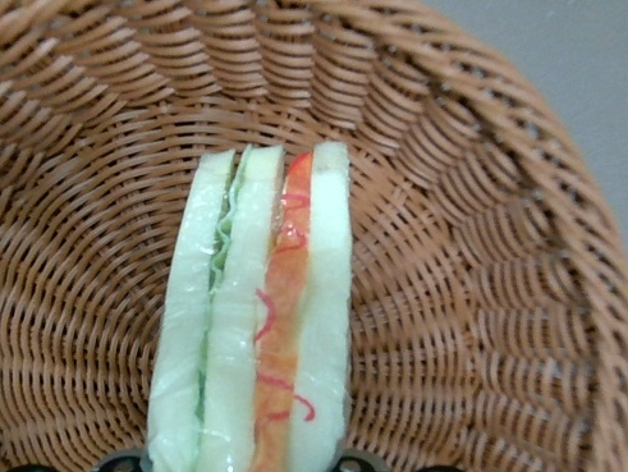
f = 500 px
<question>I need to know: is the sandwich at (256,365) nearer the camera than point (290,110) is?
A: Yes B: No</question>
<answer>A</answer>
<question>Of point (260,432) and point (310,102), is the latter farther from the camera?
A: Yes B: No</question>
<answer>A</answer>
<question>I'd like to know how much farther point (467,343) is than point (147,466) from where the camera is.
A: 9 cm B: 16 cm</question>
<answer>A</answer>
